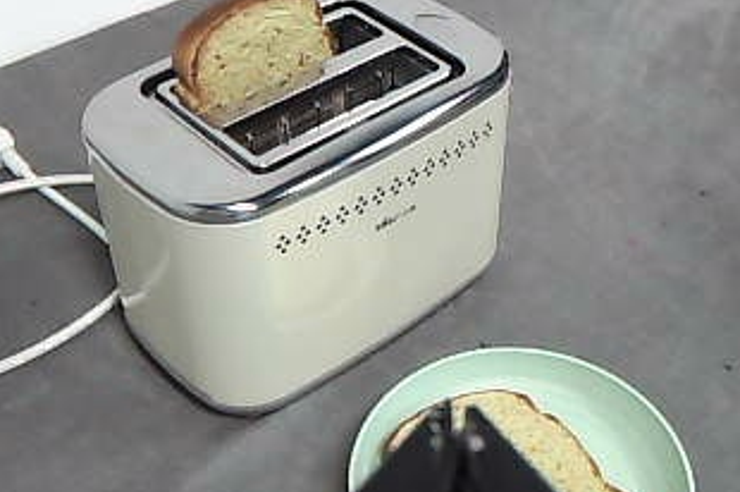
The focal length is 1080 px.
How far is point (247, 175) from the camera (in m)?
0.573
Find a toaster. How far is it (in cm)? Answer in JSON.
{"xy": [285, 235], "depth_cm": 58.0}
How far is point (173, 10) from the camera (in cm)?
105.2
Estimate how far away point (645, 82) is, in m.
0.979
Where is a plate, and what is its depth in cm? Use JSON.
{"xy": [636, 447], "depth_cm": 65.7}
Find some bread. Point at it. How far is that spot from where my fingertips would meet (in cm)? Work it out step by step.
Where the fingertips would meet: at (453, 442), depth ≈ 13.3 cm
Bread: at (259, 44), depth ≈ 63.4 cm
Forward = object depth - fingertip depth = 63.4 - 13.3 = 50.1 cm
Right of the fingertips ≈ -11.4 cm
Down from the fingertips ≈ -13.2 cm
Total distance = sqrt(forward^2 + right^2 + down^2) = sqrt(50.1^2 + (-11.4)^2 + (-13.2)^2) = 53.0 cm
